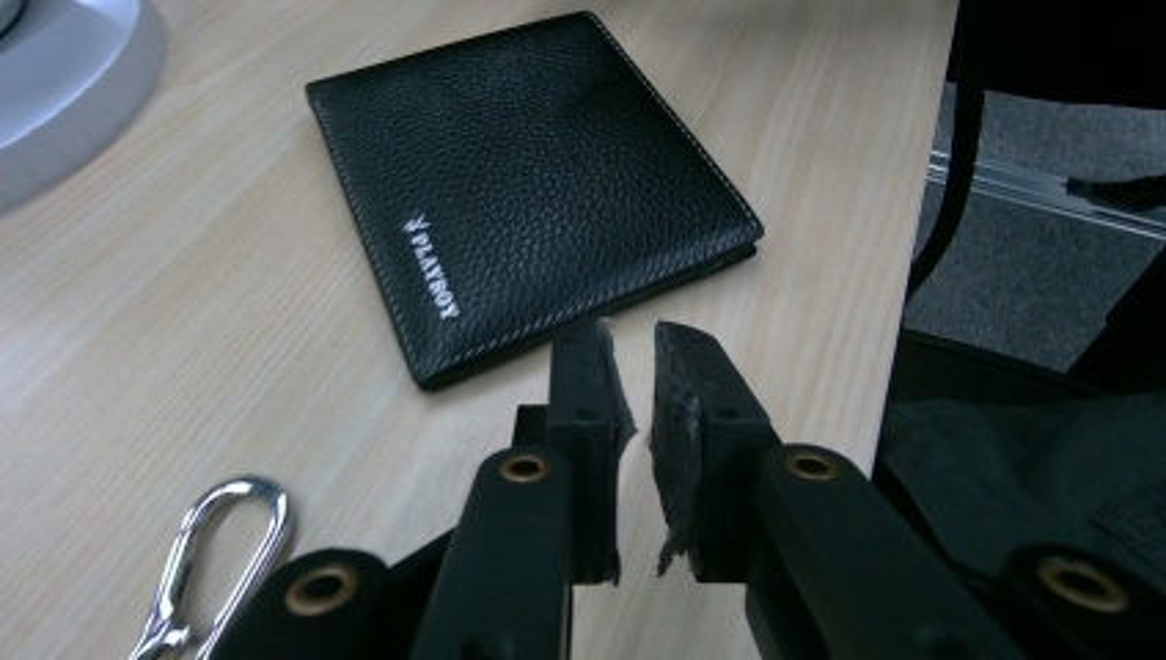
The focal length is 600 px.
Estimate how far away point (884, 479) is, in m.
0.25
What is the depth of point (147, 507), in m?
0.13
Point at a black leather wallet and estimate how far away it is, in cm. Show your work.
Position in the image: (545, 202)
Endpoints: (364, 239), (678, 121)
Size in pixels = √((678 - 364)² + (239 - 121)²) = 335 px
Physical size ≈ 9.8 cm
Depth = focal length · physical size / size in pixels = 600 · 9.8 / 335 = 17.6 cm
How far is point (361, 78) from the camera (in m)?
0.19
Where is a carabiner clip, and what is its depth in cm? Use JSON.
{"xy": [240, 488], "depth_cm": 13.0}
